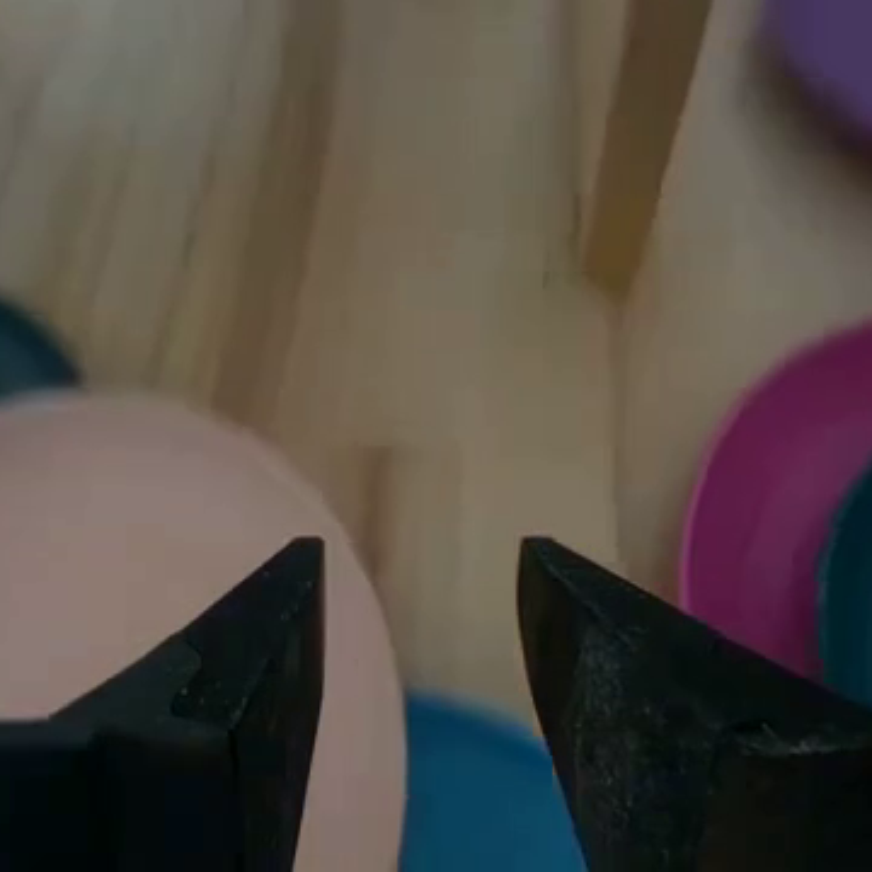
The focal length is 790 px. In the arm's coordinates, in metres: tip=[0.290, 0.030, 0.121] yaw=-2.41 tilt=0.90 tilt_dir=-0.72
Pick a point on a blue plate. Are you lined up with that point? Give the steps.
Blue plate: at (490, 824)
Going straight down, the gripper lands at: (466, 735)
Error right in the image ≈ 0.005 m
Error up in the image ≈ -0.022 m
Image right, in the arm's axes = (cos(yaw), sin(yaw)) = (cos(-2.41), sin(-2.41)) = (-0.744, -0.668)
Image up, in the arm's axes = (-sin(yaw), cos(yaw)) = (0.668, -0.744)
Move = error right * image right + error up * image up = 0.005 * (-0.744, -0.668) + (-0.022) * (0.668, -0.744) = (-0.018, 0.013) m
Goal = tip + move = (0.290, 0.030) + (-0.018, 0.013) = (0.272, 0.043) m
Length of the move = sqrt((-0.018)^2 + 0.013^2) = 0.022 m
Lined up (within 0.02 m)? 0.022 >= 0.02, so no
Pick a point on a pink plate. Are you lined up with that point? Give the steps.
Pink plate: at (829, 408)
Going straight down, the gripper lands at: (466, 735)
Error right in the image ≈ 0.120 m
Error up in the image ≈ 0.094 m
Image right, in the arm's axes = (cos(yaw), sin(yaw)) = (cos(-2.41), sin(-2.41)) = (-0.744, -0.668)
Image up, in the arm's axes = (-sin(yaw), cos(yaw)) = (0.668, -0.744)
Move = error right * image right + error up * image up = 0.120 * (-0.744, -0.668) + 0.094 * (0.668, -0.744) = (-0.026, -0.150) m
Goal = tip + move = (0.290, 0.030) + (-0.026, -0.150) = (0.264, -0.120) m
Length of the move = sqrt((-0.026)^2 + (-0.150)^2) = 0.152 m
Lined up (within 0.02 m)? 0.152 >= 0.02, so no
